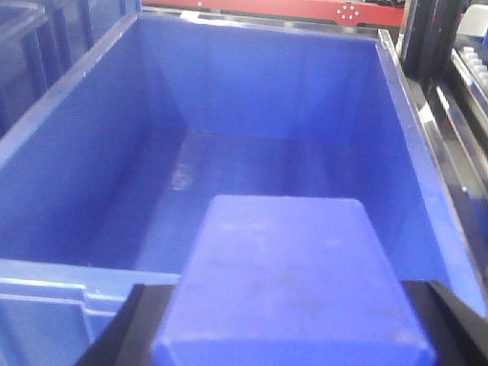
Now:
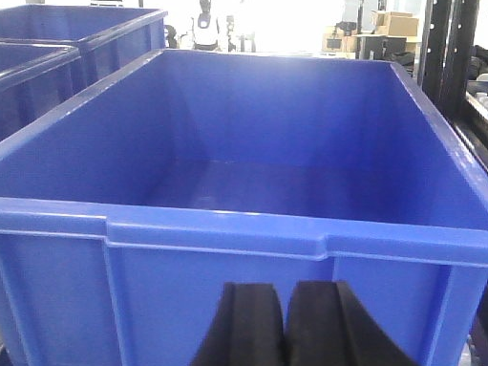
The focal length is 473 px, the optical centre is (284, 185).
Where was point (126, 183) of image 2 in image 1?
[102, 172]
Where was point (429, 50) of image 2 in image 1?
[419, 3]
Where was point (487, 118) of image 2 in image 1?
[469, 84]
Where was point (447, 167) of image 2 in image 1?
[417, 202]
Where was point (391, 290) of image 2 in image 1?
hidden
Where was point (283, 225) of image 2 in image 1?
hidden
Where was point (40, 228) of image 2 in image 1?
[19, 293]
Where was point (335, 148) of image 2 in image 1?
[315, 124]
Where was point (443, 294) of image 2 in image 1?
hidden
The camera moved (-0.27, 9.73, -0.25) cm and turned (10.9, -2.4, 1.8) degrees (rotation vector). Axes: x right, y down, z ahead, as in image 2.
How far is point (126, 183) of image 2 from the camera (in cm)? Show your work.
Match in image 1: (102, 172)
Lens distortion: small
Corrected for the turn = (102, 172) rotated by (-10.9, 2.4, -1.8) degrees = (123, 268)
Shift in y = 268 - 183 = 85 px
Pixels from centre = 268 - 185 = 83 px
Depth = (focal length × move down - pixels from centre × move ahead) / shift = (473 × 9.73 - 83 × (-0.25)) / 85 = (4602.29 - (-20.75)) / 85 = 4623.04 / 85 = 54.4 cm
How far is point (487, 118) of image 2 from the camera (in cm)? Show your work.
Match in image 1: (469, 84)
Lens distortion: small
Corrected for the turn = (469, 84) rotated by (-10.9, 2.4, -1.8) degrees = (486, 169)
Shift in y = 169 - 118 = 51 px
Pixels from centre = 169 - 185 = -16 px
Depth = (focal length × move down - pixels from centre × move ahead) / shift = (473 × 9.73 - (-16) × (-0.25)) / 51 = (4602.29 - 4) / 51 = 4598.29 / 51 = 90.2 cm
